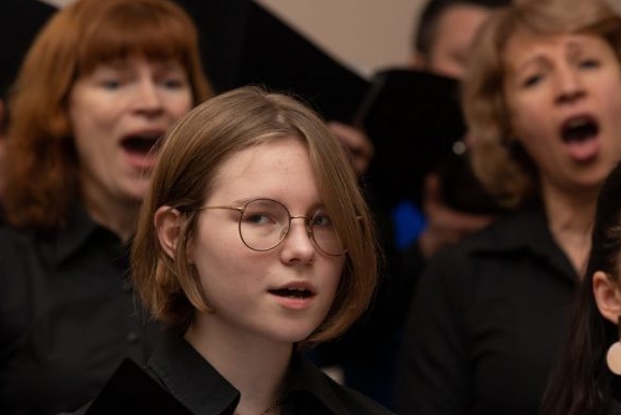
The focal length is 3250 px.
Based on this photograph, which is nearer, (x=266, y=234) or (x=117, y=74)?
(x=266, y=234)

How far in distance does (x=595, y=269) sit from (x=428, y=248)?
8.08 ft

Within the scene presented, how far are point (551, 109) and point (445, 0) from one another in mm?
3095

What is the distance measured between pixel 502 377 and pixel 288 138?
1.67m

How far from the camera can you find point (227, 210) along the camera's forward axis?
455 centimetres

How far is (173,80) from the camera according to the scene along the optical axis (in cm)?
648

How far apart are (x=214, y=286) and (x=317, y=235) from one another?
16cm

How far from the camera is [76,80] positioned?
6.43 metres

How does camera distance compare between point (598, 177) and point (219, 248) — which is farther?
point (598, 177)

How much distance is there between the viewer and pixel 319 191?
15.0 feet

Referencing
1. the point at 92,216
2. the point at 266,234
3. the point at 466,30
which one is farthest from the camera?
the point at 466,30

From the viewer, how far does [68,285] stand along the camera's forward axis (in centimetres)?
608

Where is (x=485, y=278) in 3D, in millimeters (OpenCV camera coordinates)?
(349, 143, 6504)

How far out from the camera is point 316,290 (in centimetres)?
455

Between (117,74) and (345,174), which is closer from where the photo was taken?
(345,174)

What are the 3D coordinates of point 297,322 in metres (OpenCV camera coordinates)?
(-0.02, 0.16, 4.51)

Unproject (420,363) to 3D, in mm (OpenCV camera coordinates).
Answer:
(217, 308, 6400)

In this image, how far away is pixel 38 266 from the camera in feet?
20.0

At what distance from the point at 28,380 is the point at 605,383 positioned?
1.18 meters

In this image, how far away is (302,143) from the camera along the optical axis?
4.67m

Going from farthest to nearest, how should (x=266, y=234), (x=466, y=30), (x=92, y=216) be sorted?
(x=466, y=30) → (x=92, y=216) → (x=266, y=234)

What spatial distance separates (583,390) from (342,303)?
1.85 feet

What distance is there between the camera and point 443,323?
6.44 metres
